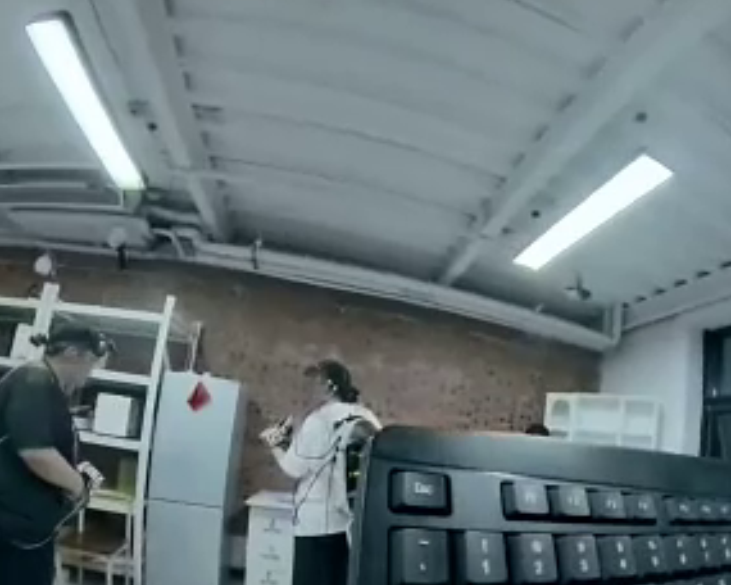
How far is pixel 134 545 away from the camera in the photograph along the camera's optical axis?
2112 millimetres

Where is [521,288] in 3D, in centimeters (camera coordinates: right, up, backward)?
(149.2, 9.4, -364.1)

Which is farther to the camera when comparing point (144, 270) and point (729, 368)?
point (144, 270)

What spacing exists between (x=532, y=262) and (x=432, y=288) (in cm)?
94.5

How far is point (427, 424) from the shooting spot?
127.34 inches

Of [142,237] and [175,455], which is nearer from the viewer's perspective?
[175,455]

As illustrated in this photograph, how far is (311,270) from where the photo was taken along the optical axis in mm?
3244

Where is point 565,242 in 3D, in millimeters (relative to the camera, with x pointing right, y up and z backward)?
(1152, 354, -2172)

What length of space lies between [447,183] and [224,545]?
2.89 metres

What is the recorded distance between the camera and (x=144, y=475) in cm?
229.6

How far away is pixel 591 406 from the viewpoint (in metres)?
2.88

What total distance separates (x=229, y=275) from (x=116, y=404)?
1426mm

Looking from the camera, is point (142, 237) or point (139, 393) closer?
point (139, 393)

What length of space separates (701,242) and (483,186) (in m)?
1.63

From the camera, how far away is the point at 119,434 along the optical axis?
238.2 centimetres

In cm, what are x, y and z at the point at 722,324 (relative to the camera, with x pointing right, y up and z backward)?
(304.2, -4.1, -254.0)

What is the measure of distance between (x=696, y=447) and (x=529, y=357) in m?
1.80

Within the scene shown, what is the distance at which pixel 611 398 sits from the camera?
2.78m

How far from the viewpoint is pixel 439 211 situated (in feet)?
9.43

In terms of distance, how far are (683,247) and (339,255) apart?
290.5 centimetres

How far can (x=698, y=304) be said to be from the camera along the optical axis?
8.192ft
